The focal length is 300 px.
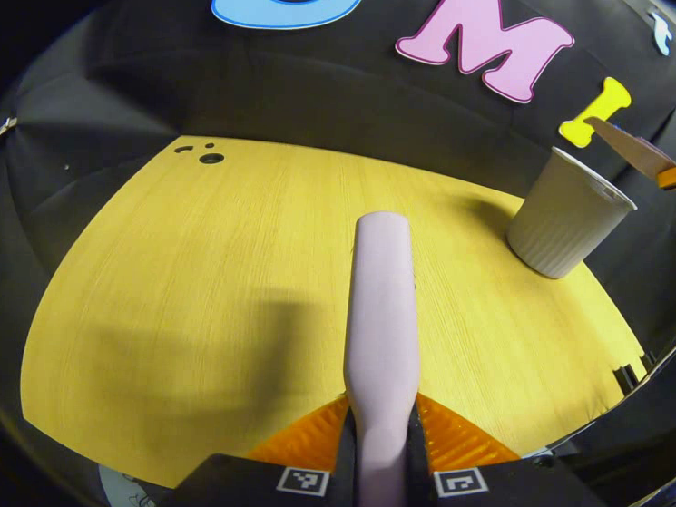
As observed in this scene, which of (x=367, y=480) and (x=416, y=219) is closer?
(x=367, y=480)

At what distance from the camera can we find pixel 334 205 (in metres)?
0.485

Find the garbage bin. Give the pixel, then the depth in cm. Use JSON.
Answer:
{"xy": [568, 213], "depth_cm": 39.0}

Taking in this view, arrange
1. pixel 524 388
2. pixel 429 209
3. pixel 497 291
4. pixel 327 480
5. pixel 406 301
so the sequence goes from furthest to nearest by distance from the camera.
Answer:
pixel 429 209 > pixel 497 291 > pixel 524 388 > pixel 406 301 > pixel 327 480

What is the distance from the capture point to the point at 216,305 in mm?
292

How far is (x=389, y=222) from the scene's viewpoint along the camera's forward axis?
0.158 metres

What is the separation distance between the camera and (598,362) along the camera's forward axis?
0.319 m

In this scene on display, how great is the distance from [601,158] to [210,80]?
3.296 feet

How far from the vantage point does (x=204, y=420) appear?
194 mm

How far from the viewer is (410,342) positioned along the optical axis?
4.53 inches

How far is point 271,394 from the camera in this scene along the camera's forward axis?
0.756 feet

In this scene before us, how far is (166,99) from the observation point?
48.6 centimetres

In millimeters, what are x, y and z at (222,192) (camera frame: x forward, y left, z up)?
(452, 195, 115)

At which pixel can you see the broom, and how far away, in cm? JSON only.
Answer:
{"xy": [382, 316], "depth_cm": 12.2}

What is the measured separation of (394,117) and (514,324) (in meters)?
0.526

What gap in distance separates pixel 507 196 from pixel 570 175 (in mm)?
415

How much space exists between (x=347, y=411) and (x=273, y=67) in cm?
62.4

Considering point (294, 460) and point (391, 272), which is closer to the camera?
point (294, 460)

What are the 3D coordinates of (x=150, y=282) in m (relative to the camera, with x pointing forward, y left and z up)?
(0.291, 0.224, -0.035)
